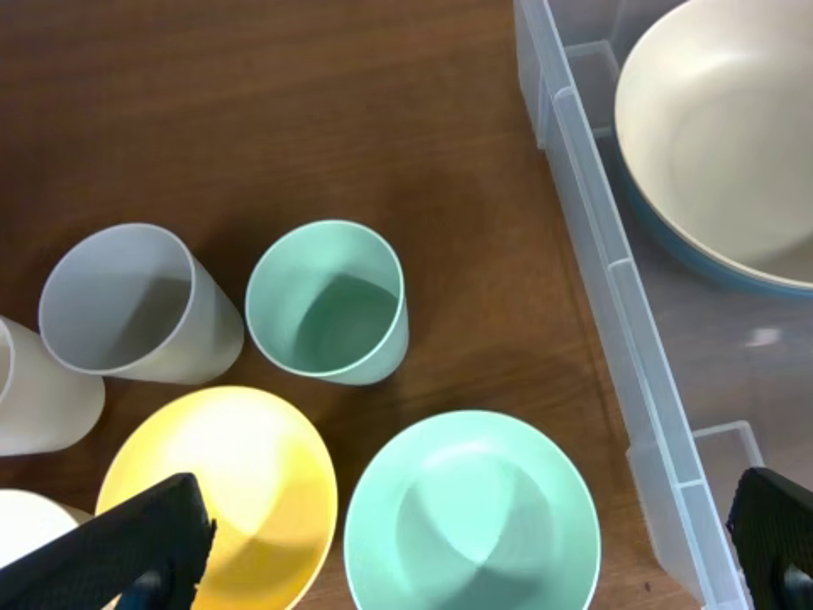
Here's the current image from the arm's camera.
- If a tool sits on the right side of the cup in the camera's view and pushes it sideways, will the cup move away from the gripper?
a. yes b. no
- a
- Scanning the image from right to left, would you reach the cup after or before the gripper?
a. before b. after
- b
